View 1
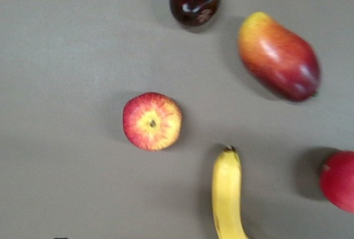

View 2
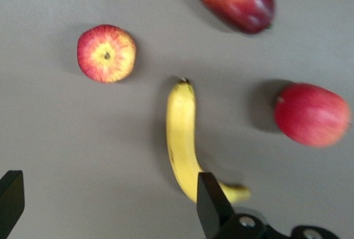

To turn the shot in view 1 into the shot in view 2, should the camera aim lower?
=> yes
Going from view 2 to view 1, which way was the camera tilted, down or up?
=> up
